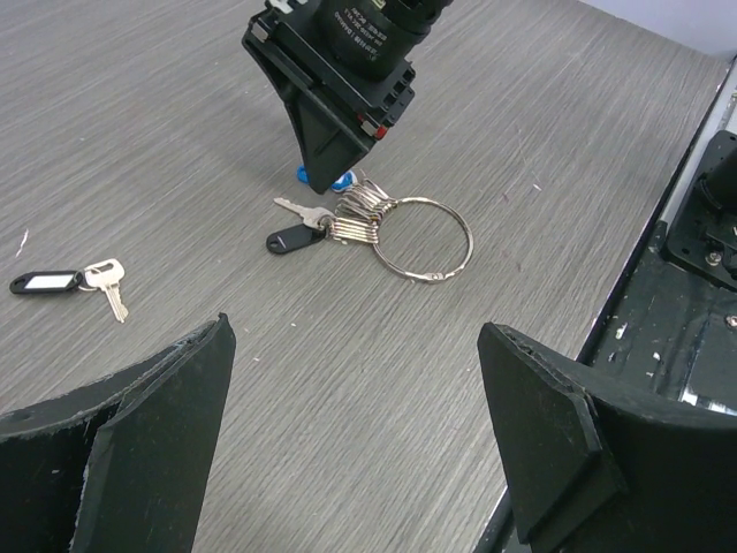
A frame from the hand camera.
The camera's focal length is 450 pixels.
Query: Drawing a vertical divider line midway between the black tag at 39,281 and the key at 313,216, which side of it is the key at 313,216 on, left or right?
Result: Right.
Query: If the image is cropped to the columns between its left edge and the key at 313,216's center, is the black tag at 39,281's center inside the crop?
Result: Yes.
